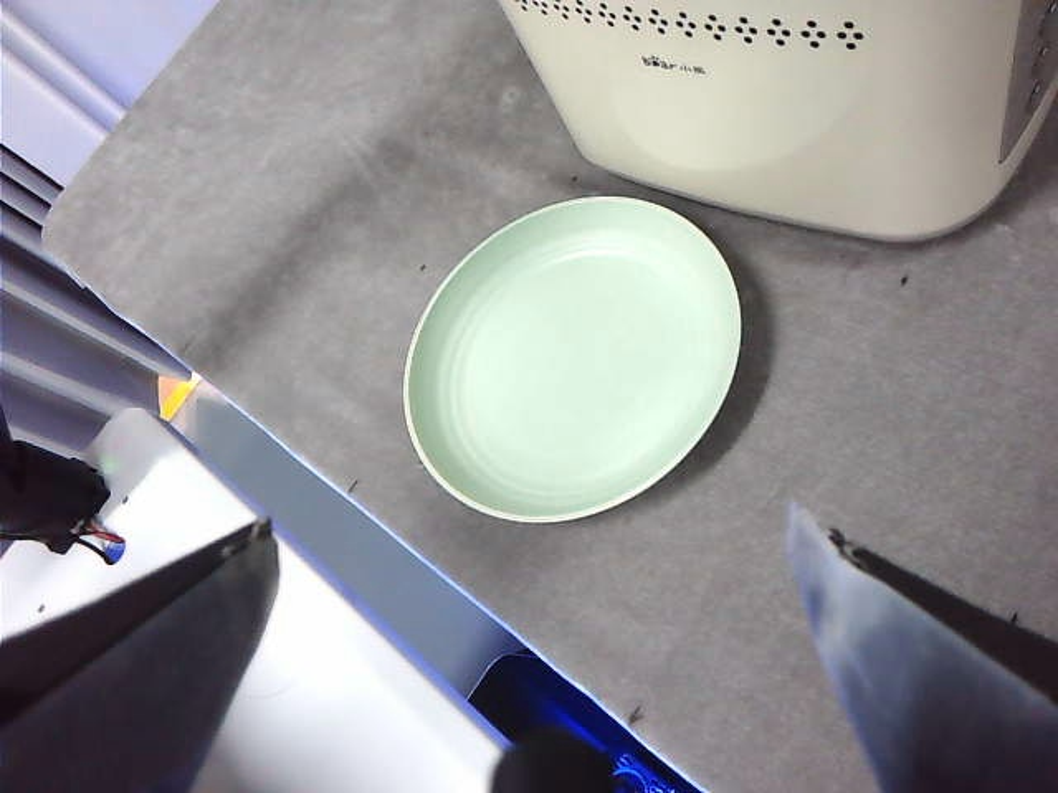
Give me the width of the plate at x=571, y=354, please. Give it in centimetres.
Close to 19.8 centimetres.
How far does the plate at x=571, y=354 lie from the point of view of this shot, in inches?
16.9 inches, roughly.
